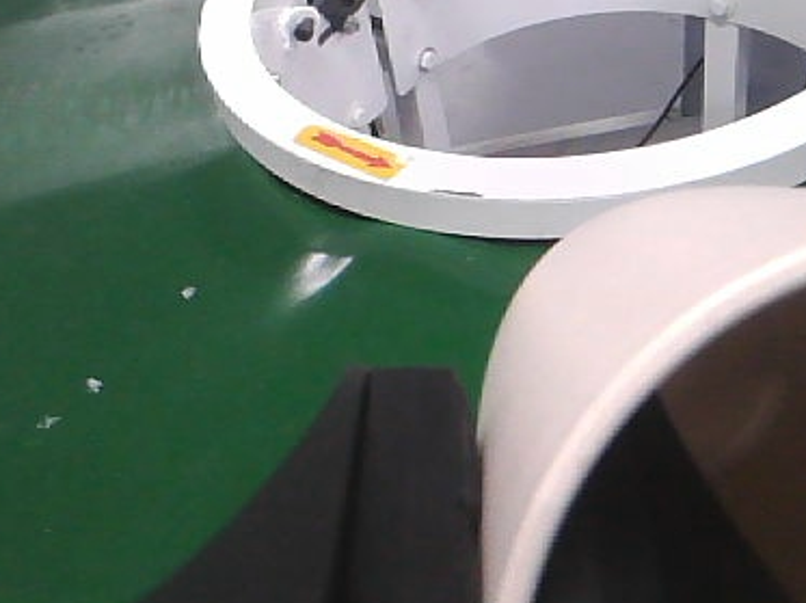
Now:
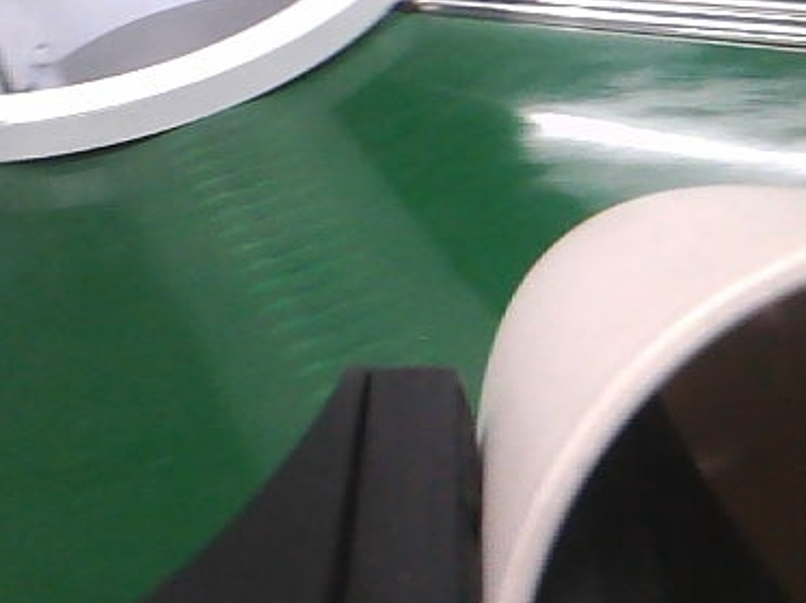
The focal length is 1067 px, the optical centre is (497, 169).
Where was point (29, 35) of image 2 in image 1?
[419, 37]
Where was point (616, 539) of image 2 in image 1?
on the gripper
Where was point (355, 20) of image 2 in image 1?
out of view
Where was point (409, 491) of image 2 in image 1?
on the gripper
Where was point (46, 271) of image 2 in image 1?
hidden
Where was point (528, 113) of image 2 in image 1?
out of view
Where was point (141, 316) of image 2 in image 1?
hidden
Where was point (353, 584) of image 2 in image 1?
on the gripper
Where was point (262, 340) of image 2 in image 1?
out of view
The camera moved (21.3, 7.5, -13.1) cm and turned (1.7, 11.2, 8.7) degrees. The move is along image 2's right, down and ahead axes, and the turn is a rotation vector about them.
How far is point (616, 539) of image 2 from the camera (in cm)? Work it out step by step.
Same point in image 1: it moves with the camera, so can't triangulate
Depth by eye ≈ 8.8 cm
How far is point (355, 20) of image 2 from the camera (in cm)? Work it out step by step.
Same point in image 1: out of view, so can't triangulate
Depth by eye ≈ 83.8 cm
